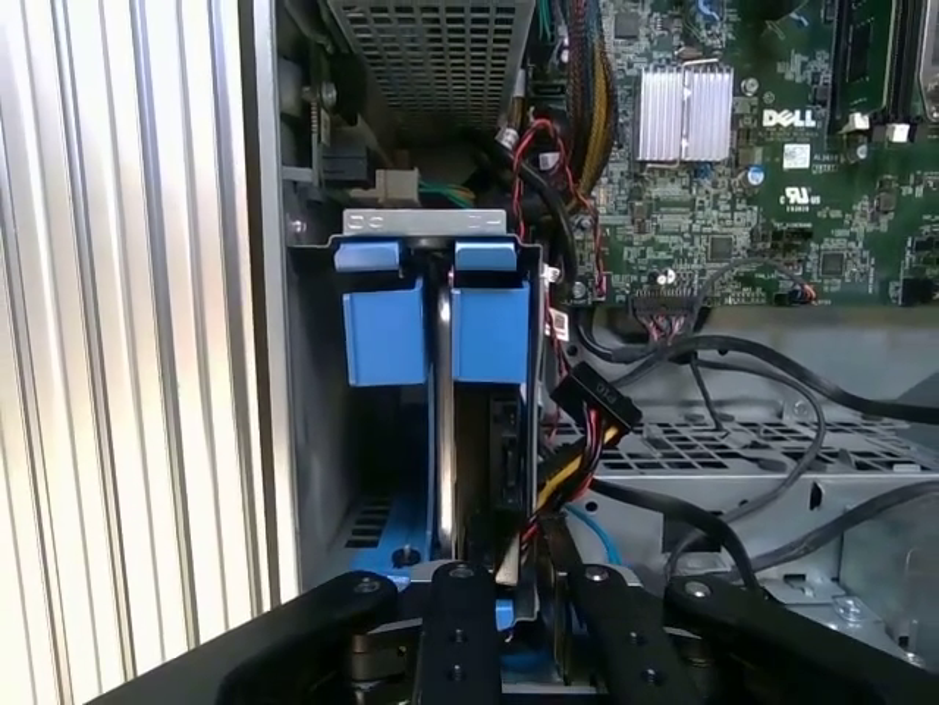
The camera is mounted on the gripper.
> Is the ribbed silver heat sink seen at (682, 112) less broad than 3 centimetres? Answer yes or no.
No.
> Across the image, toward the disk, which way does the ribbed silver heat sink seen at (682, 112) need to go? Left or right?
Left.
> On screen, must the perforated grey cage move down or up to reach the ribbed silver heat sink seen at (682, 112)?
Up.
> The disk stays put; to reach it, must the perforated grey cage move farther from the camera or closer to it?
Closer.
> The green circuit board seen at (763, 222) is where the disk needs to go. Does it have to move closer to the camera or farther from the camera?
Farther.
